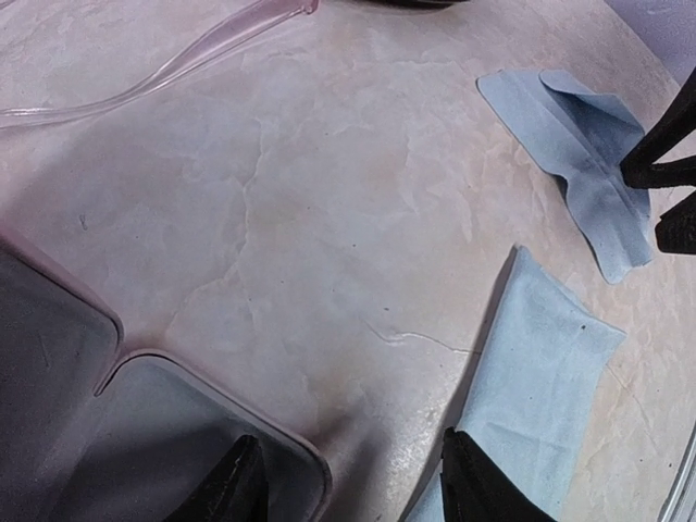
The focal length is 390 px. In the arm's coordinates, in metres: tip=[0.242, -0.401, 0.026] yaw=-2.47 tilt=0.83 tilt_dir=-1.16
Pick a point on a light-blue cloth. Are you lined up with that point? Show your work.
Light-blue cloth: pixel (576, 131)
Spot straight below the gripper: (338, 443)
Error right in the picture ~ 0.138 m
Error up in the picture ~ 0.146 m
Picture right, in the arm's axes = (cos(yaw), sin(yaw)) = (cos(-2.47), sin(-2.47)) = (-0.783, -0.622)
Picture up, in the arm's axes = (-sin(yaw), cos(yaw)) = (0.622, -0.783)
Move = error right * picture right + error up * picture up = 0.138 * (-0.783, -0.622) + 0.146 * (0.622, -0.783) = (-0.017, -0.200) m
Target = tip + move = (0.242, -0.401) + (-0.017, -0.200) = (0.225, -0.601) m
Length of the move = sqrt((-0.017)**2 + (-0.200)**2) = 0.201 m
Lined up (within 0.02 m)? 0.201 >= 0.02, so no
